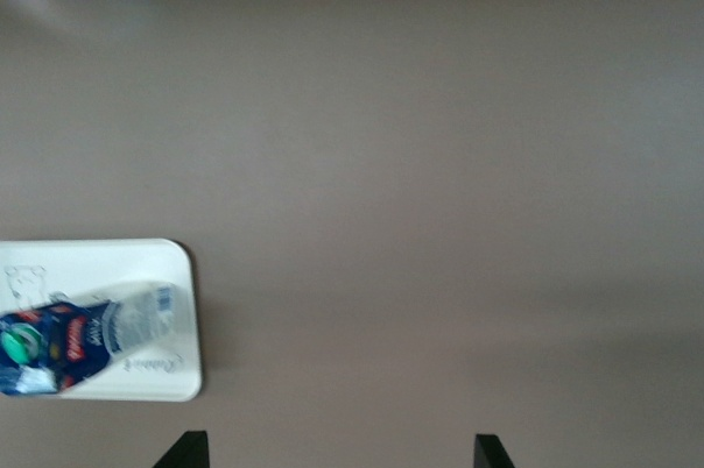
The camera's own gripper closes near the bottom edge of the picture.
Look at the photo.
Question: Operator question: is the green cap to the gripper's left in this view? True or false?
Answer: true

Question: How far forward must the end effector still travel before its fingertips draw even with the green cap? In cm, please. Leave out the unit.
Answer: 23.9

